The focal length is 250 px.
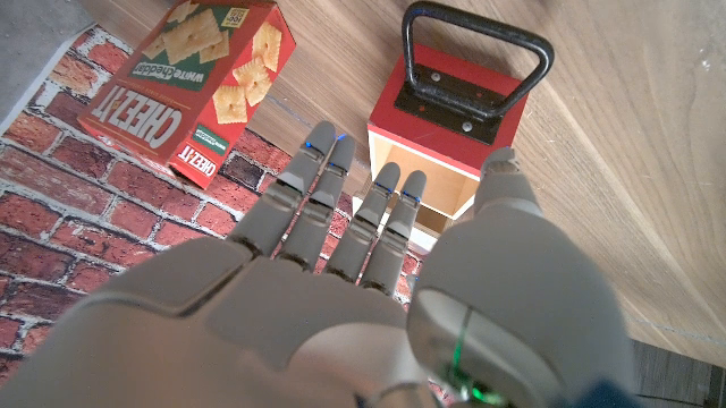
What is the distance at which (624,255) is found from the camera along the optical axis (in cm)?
37.1

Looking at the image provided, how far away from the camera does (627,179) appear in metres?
0.250

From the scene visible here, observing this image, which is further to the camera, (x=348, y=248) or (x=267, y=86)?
(x=267, y=86)

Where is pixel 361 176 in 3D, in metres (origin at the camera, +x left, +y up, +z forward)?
(0.014, 0.079, 0.591)

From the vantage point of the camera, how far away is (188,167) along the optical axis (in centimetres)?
23.6

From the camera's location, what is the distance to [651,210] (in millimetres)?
270

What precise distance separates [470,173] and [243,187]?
0.625 m

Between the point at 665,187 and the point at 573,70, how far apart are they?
0.157 metres

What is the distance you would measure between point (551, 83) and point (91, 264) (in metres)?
0.846

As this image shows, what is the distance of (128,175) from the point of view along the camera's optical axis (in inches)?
22.42

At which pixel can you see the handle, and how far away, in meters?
(477, 57), 0.212 meters

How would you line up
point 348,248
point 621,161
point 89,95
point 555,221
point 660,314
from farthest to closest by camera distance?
point 89,95 > point 660,314 > point 555,221 > point 621,161 > point 348,248

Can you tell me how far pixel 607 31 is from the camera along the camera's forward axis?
0.159 m

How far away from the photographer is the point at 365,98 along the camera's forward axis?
329 mm

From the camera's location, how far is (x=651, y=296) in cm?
44.2

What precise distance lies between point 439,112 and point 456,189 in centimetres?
12.7

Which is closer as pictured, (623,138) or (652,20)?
(652,20)

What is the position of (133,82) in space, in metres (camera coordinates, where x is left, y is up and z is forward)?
(0.244, 0.126, 0.262)
